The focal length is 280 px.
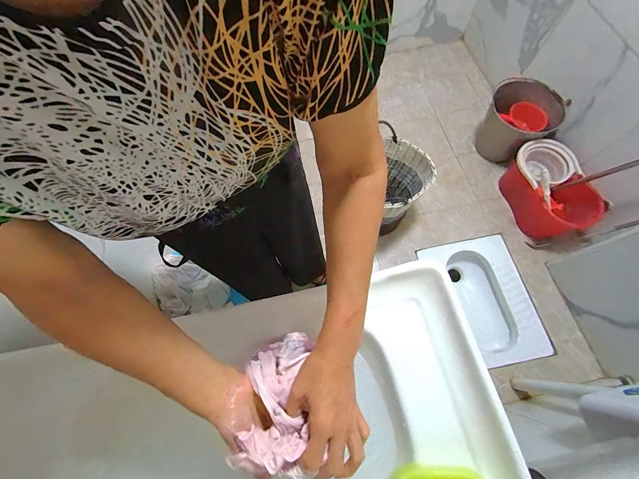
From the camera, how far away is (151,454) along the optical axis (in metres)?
0.52

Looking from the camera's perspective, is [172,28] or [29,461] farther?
[29,461]

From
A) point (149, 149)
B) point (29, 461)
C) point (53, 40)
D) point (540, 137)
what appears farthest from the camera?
point (540, 137)

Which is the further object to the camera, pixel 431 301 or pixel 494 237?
pixel 494 237

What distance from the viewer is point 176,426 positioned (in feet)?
1.82

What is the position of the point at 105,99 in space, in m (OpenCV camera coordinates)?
(-0.134, -0.088, 0.177)

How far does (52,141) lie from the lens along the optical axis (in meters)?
0.18

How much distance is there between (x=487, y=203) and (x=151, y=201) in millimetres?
1670

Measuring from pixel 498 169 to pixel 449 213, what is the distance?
37.9cm

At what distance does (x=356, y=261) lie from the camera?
0.34 m

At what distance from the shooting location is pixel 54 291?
0.893 ft

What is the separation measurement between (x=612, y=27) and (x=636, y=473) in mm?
1594

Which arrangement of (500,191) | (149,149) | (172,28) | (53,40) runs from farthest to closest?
(500,191)
(149,149)
(172,28)
(53,40)

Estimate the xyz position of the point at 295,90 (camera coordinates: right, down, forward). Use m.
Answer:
(-0.021, -0.132, 0.251)

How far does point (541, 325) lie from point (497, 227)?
0.50 m

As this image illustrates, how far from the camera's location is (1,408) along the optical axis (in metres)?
0.47

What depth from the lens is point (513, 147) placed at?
1540 millimetres

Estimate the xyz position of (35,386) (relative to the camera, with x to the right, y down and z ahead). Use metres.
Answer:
(-0.504, 0.261, 0.504)

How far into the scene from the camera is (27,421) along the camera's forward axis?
472mm

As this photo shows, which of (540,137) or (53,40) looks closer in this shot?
(53,40)

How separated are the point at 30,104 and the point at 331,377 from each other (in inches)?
13.43

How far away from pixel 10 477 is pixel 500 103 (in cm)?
237.6

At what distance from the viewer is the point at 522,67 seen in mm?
1592
